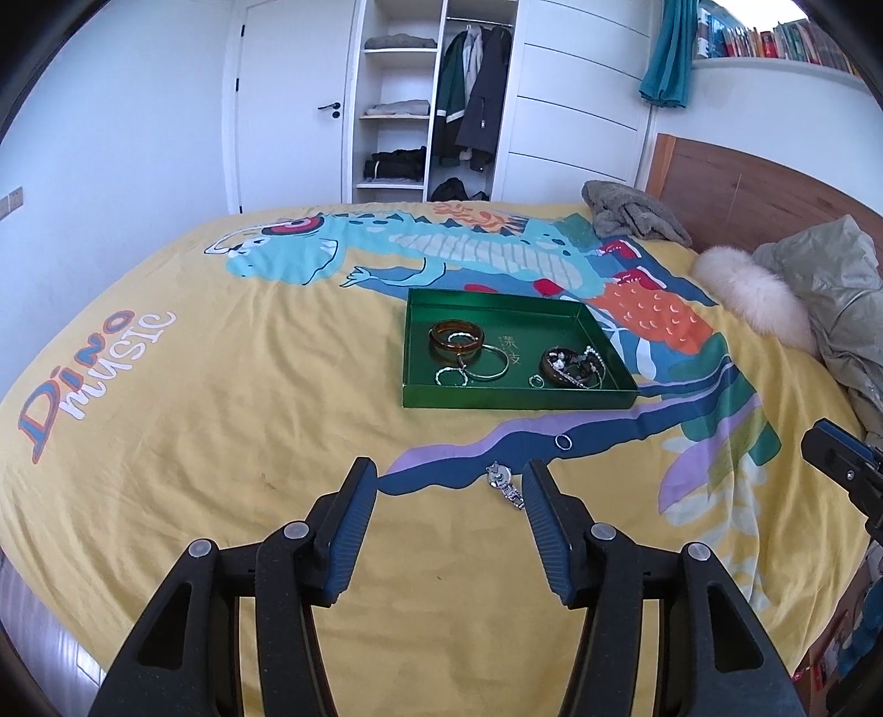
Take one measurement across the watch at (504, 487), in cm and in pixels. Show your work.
Physical size ≈ 4.5 cm
Edges: (493, 462), (512, 504)
Size in pixels = √((512 − 493)² + (504 − 462)²) = 46 px
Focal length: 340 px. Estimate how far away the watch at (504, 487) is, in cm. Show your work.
Distance from the camera = focal length × physical size ÷ size in pixels = 340 × 4.5 ÷ 46 = 33.3 cm
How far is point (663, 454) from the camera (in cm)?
34.9
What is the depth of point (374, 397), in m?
0.38
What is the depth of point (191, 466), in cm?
27.1
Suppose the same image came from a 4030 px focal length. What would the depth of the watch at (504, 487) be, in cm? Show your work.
Distance from the camera = focal length × physical size ÷ size in pixels = 4030 × 4.5 ÷ 46 = 394.2 cm
